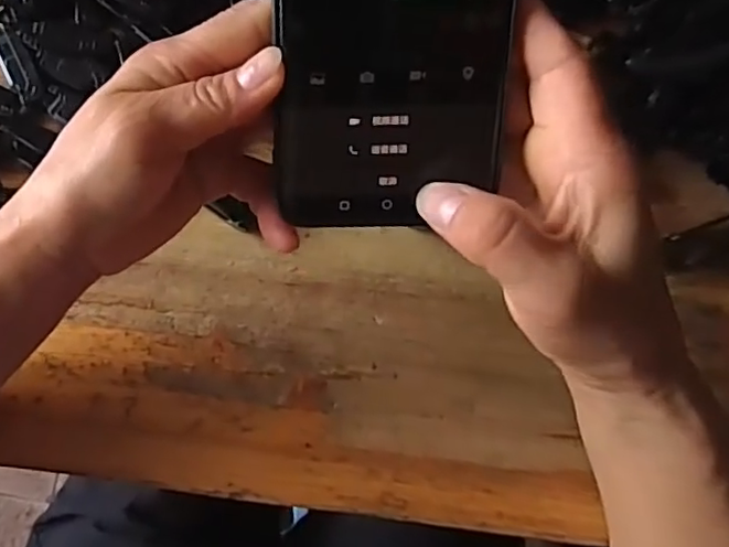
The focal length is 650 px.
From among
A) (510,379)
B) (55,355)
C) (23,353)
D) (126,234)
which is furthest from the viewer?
(510,379)

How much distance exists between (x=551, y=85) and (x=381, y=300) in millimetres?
144

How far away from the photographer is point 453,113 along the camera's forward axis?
0.228 m

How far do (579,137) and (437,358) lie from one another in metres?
0.145

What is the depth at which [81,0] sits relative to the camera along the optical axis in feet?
1.003

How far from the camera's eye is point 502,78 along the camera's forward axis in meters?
0.225

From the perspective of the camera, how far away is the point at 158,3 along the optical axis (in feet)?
0.991

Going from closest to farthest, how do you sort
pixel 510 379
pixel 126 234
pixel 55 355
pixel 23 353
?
pixel 126 234 < pixel 23 353 < pixel 55 355 < pixel 510 379

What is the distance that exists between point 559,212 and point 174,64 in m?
0.136

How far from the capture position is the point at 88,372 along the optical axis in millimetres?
299

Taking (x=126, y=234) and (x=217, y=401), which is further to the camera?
(x=217, y=401)

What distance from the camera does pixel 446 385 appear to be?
334 mm

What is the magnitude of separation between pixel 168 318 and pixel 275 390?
62 millimetres

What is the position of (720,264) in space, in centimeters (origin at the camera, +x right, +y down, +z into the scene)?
(16.8, -0.8, 36.6)

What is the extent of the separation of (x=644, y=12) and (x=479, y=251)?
0.700 feet

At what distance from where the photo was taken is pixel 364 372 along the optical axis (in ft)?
1.072

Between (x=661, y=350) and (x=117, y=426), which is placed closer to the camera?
(x=661, y=350)

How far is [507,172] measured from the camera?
25.4cm

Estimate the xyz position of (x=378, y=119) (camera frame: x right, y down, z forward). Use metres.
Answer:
(0.004, -0.053, 0.224)

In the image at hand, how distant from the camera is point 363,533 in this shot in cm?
47.8

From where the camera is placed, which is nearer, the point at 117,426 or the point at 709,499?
the point at 709,499

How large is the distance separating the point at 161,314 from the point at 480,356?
154 millimetres

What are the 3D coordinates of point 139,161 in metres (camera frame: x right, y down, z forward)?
(-0.073, -0.036, 0.199)
